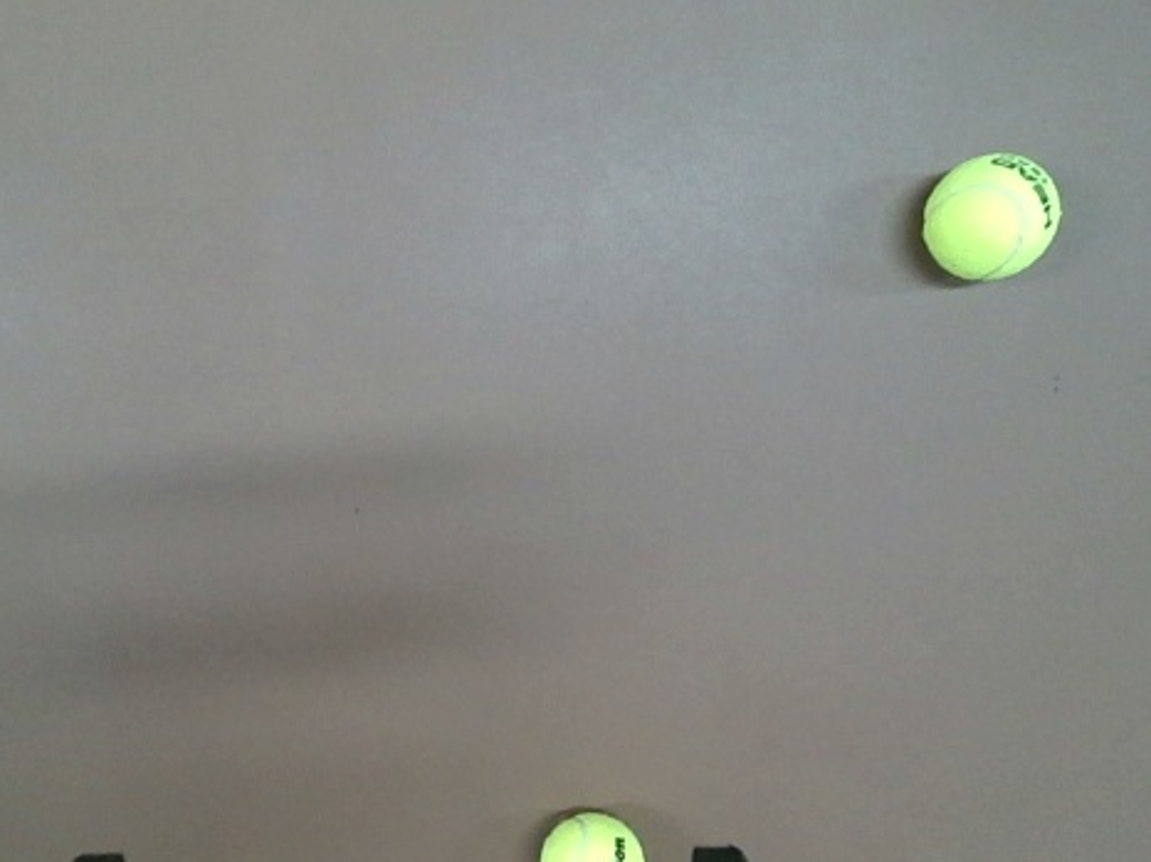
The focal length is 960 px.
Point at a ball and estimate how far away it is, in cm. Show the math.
Position in the image: (994, 213)
Opposite edges: (992, 154), (992, 277)
Apparent size = 277 - 154 = 123 px
True size ≈ 6.5 cm
Depth = focal length × true size / apparent size = 960 × 6.5 / 123 = 50.7 cm
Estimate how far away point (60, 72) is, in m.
0.556
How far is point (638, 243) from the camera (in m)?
0.566
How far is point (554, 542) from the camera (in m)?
0.606
